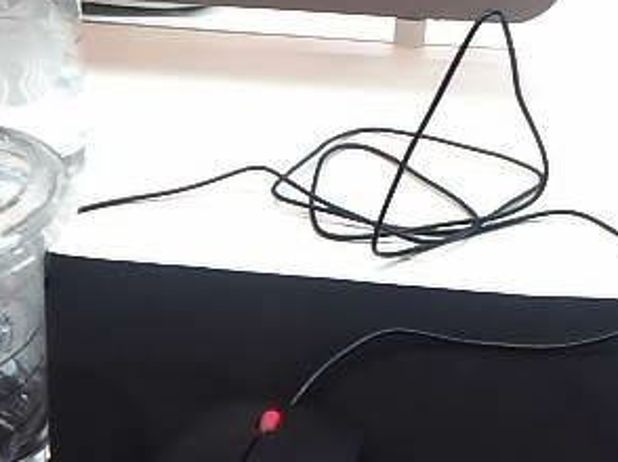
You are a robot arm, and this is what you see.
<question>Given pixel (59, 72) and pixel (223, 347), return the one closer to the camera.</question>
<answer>pixel (223, 347)</answer>
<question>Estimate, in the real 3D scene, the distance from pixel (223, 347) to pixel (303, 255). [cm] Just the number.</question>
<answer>8.5</answer>
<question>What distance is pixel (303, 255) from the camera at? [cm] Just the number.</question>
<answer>43.9</answer>
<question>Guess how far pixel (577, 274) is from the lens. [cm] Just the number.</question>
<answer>42.9</answer>
